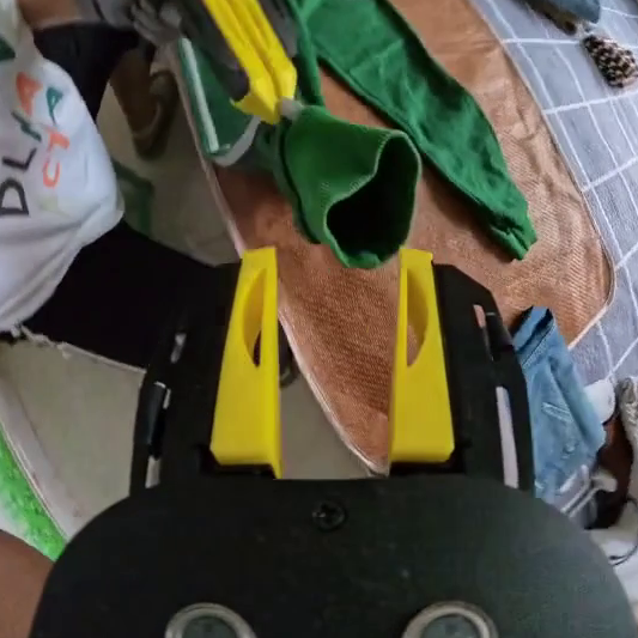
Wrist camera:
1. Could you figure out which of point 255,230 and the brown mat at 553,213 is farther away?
In terms of distance to the camera, between point 255,230 and the brown mat at 553,213 the larger belongs to the brown mat at 553,213.
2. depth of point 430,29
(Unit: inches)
Relative to the camera, point 430,29 sits at a depth of 20.9 inches.
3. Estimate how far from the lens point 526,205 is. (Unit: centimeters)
Point 526,205 appears at a camera distance of 54.5 centimeters.
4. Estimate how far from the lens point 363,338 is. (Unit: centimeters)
Point 363,338 appears at a camera distance of 52.3 centimeters.
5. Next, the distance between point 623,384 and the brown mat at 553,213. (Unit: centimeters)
Measured in 3D, the distance from point 623,384 to the brown mat at 553,213 is 46.1 centimeters.
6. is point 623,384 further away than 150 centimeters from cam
no
